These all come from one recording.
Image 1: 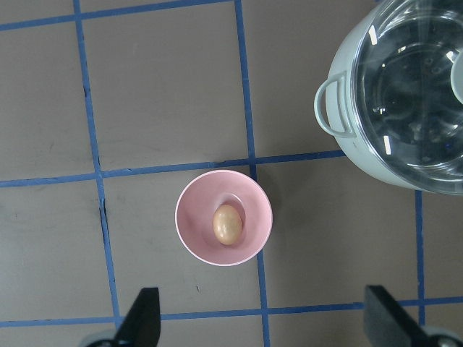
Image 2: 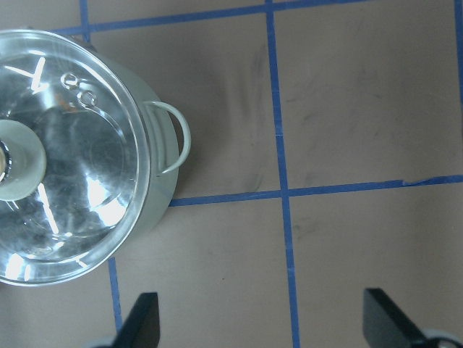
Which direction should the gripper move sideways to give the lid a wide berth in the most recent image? right
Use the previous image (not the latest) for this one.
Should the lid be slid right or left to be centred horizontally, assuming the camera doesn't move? left
